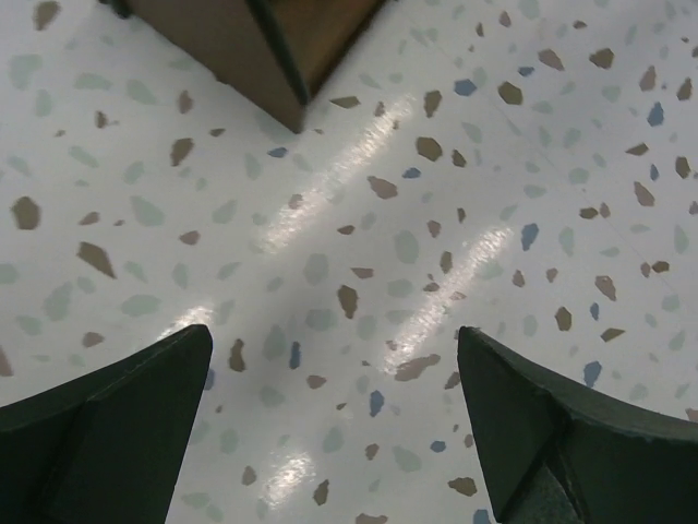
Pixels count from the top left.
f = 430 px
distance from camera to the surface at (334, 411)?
25.8 cm.
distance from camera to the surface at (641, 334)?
29.3 cm.
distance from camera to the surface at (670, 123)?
30.4 cm.
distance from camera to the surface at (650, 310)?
29.4 cm.
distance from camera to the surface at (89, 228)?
24.1 cm.
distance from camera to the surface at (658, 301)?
29.6 cm.
